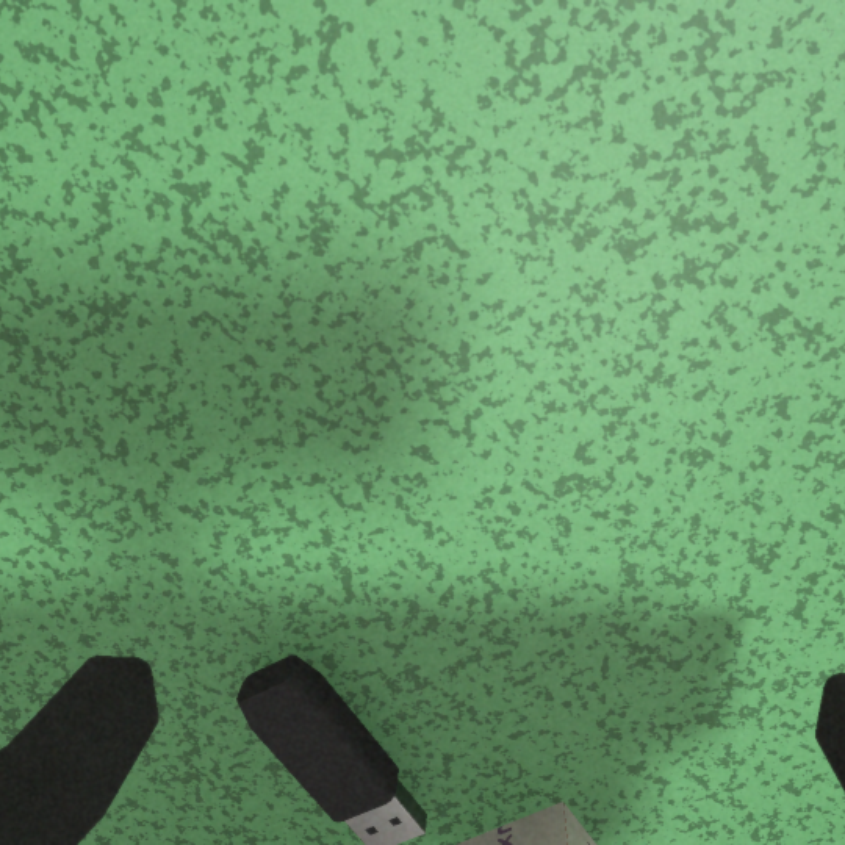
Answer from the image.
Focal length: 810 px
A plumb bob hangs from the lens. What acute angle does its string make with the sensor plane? 65°
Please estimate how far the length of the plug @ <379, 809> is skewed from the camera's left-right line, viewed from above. 59°
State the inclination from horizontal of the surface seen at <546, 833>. 90°
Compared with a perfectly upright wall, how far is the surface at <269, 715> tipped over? 83°
